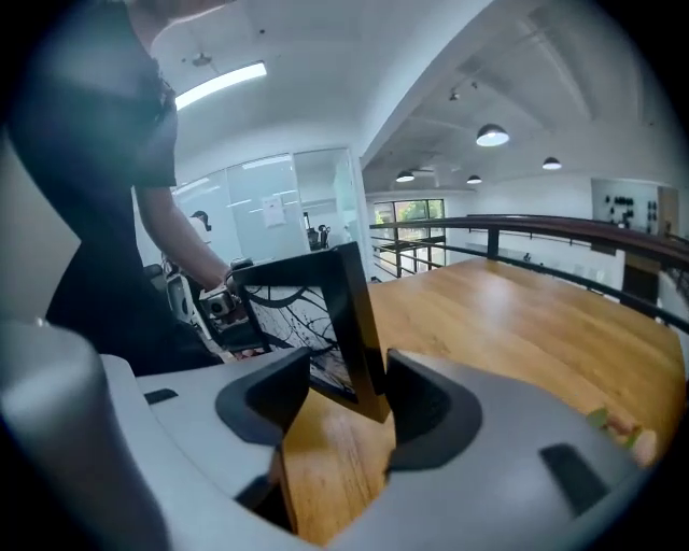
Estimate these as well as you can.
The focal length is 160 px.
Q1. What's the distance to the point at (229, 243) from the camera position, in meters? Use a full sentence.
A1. The point at (229, 243) has a depth from the camera of 2.274 m.

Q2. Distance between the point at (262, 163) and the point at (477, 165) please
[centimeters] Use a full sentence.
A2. Measured point to point, the point at (262, 163) and the point at (477, 165) are 583.8 cm apart.

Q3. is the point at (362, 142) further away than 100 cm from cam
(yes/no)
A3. Yes.

